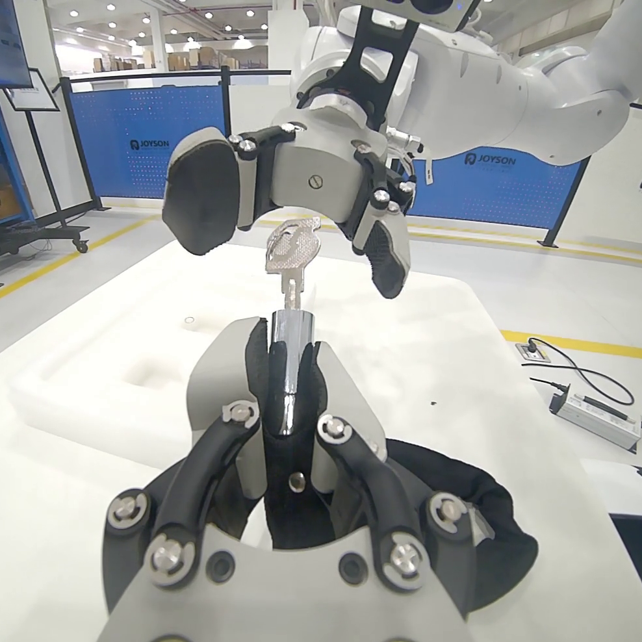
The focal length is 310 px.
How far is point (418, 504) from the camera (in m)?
0.074
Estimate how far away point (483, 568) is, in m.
0.181
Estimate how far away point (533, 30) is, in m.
3.331
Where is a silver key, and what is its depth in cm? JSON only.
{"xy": [294, 243], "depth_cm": 14.0}
